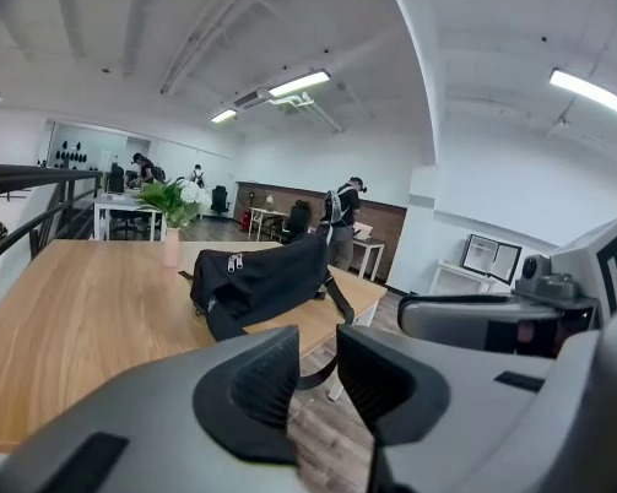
Query: distance from camera to the spot at pixel 315,286?
Result: 0.56 metres
Query: Which of the spot at pixel 198,288 and the spot at pixel 439,274 is the camera farther from?
Result: the spot at pixel 439,274
Query: Between the spot at pixel 298,140 and the spot at pixel 455,254, what's the distance?
Result: 3.98 metres
Query: What's the camera's distance to the spot at pixel 280,70?
Result: 2.52 metres
Query: Please tell me the depth of the spot at pixel 295,226 as seen from the camera.
Result: 3.94 metres
Query: What's the depth of the spot at pixel 298,140 in this frame?
Result: 4.01 metres
Query: Estimate depth: the spot at pixel 455,254.
Result: 2.30 metres
Query: What's the straight distance from the spot at pixel 315,286 over to the spot at pixel 439,274?
Result: 2.58 metres
